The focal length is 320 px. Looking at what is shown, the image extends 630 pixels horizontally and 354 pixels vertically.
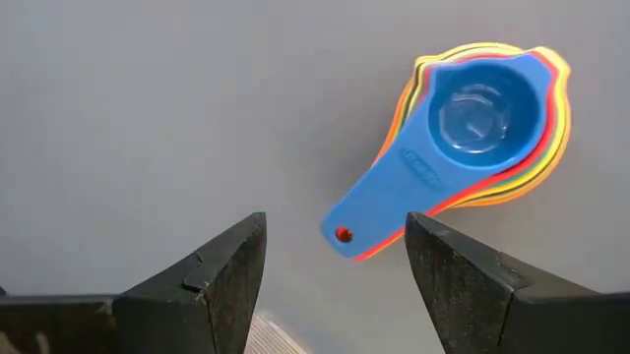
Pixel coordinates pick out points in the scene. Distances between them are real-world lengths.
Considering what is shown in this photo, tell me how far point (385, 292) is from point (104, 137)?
0.272 meters

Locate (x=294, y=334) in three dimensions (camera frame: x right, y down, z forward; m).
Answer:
(-0.015, 0.129, 0.261)

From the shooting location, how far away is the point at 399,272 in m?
0.240

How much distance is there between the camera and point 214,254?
74 millimetres

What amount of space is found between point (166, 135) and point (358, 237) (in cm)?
18.6

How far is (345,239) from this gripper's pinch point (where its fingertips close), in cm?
7.7

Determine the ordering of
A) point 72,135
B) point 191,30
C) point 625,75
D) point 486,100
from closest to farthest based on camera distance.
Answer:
point 486,100 < point 625,75 < point 191,30 < point 72,135

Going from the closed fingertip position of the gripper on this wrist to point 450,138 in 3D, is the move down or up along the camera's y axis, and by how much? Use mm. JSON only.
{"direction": "up", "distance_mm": 40}

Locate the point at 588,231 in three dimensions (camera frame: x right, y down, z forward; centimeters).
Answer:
(18.7, 3.7, 21.4)

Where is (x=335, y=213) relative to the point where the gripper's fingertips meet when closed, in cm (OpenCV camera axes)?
(0.2, 0.2, 7.4)

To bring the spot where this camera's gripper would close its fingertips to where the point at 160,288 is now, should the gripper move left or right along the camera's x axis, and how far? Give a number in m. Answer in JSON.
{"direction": "left", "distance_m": 0.039}

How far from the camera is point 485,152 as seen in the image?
165mm

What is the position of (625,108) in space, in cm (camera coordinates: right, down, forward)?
(20.1, -4.4, 20.3)

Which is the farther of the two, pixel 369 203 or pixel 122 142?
pixel 122 142

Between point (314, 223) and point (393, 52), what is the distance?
5.49 inches

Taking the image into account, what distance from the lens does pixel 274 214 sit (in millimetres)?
255

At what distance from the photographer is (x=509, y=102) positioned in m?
0.162

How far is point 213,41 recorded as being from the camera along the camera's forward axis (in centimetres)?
25.2

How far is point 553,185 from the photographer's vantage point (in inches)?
8.47

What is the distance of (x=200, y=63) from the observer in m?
0.256

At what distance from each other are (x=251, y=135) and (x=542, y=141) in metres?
0.190

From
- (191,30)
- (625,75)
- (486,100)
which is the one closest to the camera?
(486,100)

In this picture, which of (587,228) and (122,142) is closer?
(587,228)

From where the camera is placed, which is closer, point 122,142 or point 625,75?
point 625,75

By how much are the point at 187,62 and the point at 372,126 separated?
15.8cm

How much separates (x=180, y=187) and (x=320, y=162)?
0.400ft

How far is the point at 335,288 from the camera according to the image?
9.89 inches
